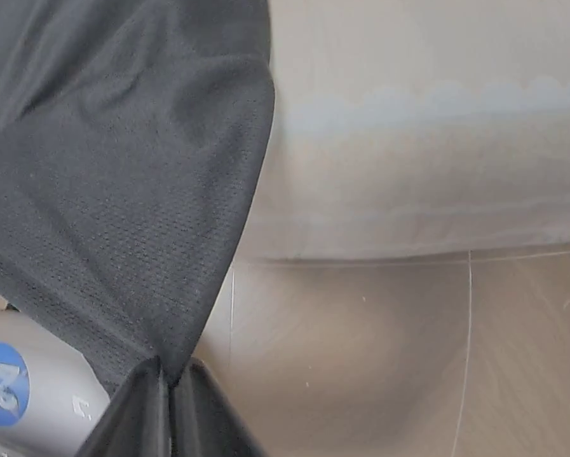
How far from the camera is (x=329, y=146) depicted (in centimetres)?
14.5

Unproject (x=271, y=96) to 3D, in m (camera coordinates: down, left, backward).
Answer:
(-0.053, 0.003, -0.130)

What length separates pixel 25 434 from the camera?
0.25 m

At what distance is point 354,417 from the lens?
0.53 meters

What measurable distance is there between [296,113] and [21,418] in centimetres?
38.8

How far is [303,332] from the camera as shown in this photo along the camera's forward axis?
1.785ft

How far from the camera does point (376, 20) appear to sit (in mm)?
138

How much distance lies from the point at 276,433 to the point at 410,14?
583mm

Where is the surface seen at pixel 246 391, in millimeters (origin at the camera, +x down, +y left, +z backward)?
(270, 50, -531)

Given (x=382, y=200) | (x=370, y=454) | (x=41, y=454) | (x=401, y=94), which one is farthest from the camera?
(x=370, y=454)

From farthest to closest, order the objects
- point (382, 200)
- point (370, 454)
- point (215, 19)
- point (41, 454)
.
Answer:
point (370, 454) > point (41, 454) > point (382, 200) > point (215, 19)

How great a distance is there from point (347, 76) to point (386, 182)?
5.5cm

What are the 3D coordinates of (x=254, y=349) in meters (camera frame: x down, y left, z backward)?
(0.197, 0.042, -0.538)

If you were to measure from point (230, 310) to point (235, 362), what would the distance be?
0.09 meters

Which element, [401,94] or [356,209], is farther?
[356,209]

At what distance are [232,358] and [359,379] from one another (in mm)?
208

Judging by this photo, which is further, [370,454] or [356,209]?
[370,454]

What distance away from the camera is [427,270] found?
1.867 feet

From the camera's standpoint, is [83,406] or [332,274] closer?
[83,406]

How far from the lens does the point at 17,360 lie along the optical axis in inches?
10.44

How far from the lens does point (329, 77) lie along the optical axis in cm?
13.7

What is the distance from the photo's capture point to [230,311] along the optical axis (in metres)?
0.54

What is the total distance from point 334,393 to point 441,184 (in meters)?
0.46
